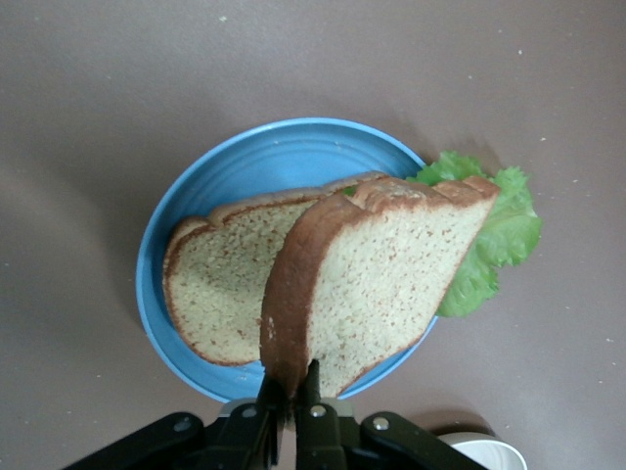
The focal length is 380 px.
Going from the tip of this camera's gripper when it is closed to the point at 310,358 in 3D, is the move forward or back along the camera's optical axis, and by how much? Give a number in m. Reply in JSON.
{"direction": "back", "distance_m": 0.019}

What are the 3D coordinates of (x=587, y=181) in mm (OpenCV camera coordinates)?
(212, -45, 293)

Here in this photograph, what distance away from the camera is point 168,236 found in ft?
0.70

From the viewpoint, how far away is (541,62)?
245mm

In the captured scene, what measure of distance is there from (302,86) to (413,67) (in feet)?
0.23

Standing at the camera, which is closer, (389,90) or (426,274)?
(426,274)

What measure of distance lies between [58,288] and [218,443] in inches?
7.11

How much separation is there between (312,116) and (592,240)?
26.7 centimetres

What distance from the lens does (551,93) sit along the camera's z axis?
0.26 metres

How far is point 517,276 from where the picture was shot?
31.3 cm

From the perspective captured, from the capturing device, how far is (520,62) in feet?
0.79

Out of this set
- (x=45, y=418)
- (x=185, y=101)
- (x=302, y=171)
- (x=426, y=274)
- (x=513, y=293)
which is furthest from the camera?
(x=513, y=293)

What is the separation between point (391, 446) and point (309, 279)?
53 mm

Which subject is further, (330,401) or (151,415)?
(151,415)

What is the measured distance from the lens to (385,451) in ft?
0.33

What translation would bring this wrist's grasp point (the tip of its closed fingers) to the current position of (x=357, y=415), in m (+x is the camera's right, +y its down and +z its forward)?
(0.046, 0.091, 0.163)

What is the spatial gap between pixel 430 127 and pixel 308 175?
86mm

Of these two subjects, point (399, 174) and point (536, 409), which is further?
point (536, 409)

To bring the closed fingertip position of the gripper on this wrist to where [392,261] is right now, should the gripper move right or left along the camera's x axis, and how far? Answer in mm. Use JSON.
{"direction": "right", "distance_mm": 41}

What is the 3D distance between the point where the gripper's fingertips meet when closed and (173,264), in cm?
9.3

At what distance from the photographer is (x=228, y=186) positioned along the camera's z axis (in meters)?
0.21

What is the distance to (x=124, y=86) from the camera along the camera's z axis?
0.630 feet

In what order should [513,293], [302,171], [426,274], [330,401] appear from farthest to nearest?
[513,293] → [302,171] → [426,274] → [330,401]

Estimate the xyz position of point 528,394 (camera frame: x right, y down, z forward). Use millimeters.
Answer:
(215, 156, 380)

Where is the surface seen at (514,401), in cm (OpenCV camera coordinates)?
(20.0, 16.4, 37.9)

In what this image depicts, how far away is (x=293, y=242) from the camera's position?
0.13 meters

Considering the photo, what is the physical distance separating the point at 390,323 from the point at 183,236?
0.12 m
